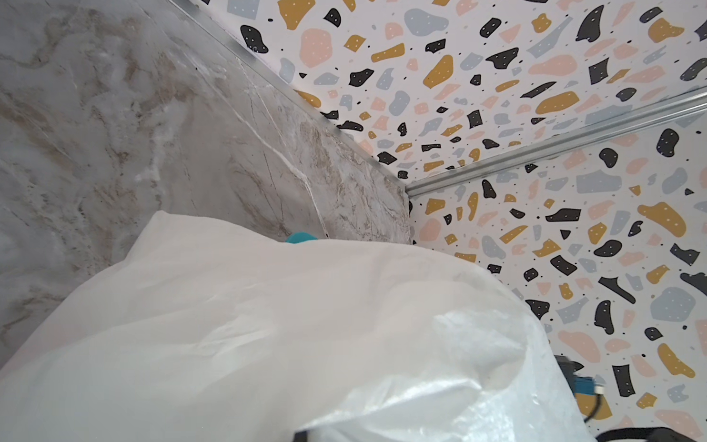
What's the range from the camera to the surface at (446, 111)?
Approximately 26.2in
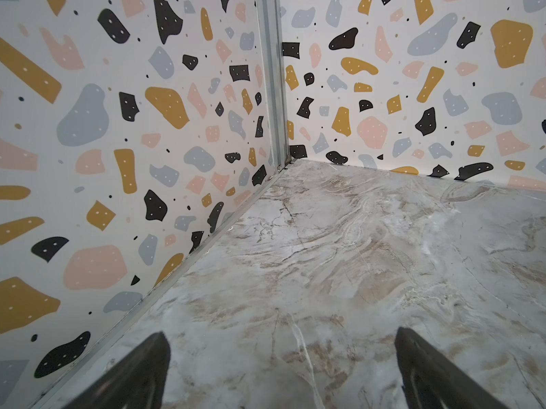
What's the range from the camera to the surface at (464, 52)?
Approximately 13.5in
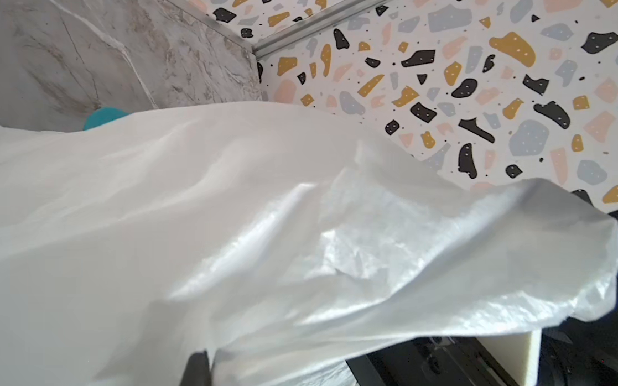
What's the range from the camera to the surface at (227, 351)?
Approximately 3.8in
